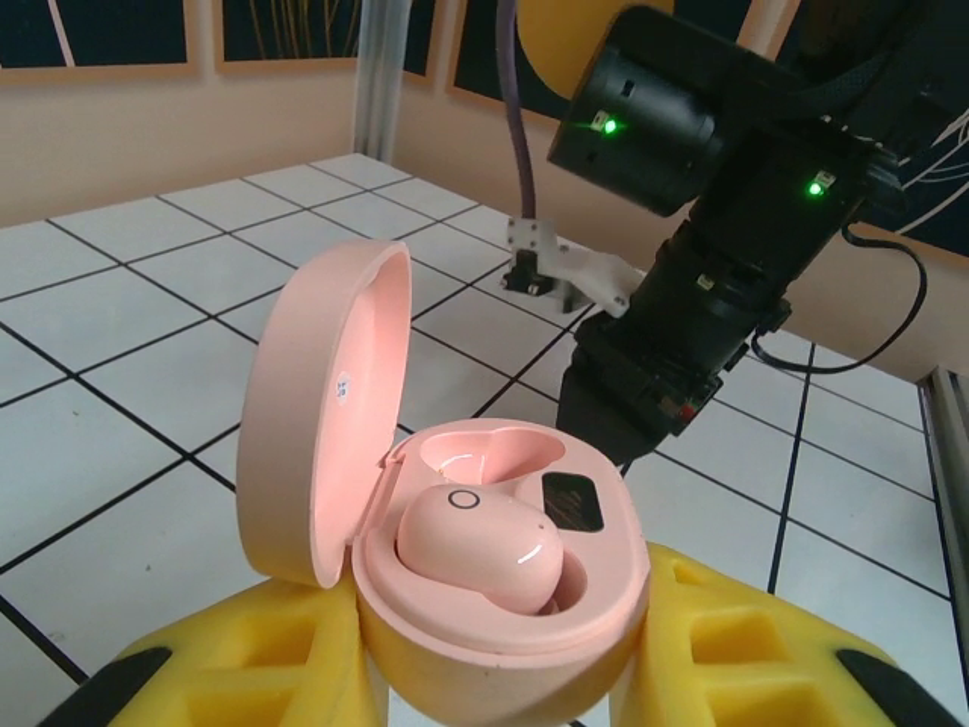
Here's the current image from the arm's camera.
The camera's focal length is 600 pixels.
> Vertically in the frame, which direction is the tiny pale rounded earbud at pixel (476, 538) from the lid at pixel (324, 390): down or up? Format: JSON
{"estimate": "down"}
> The tiny pale rounded earbud at pixel (476, 538) doesn't move. Which way, right or left, does the lid at pixel (324, 390) need to travel in the image to reach it? Format: JSON
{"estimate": "right"}
> Compared with the tiny pale rounded earbud at pixel (476, 538), is the pale pink charging case at pixel (297, 533) on the right or the left in the picture? Format: JSON
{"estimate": "left"}
> Which way, up or down in the image, would the pale pink charging case at pixel (297, 533) have to slide to end up at the lid at pixel (324, 390)? Format: JSON
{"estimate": "up"}
> Check this for me: is the tiny pale rounded earbud at pixel (476, 538) narrower than 3 centimeters? Format: JSON
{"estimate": true}
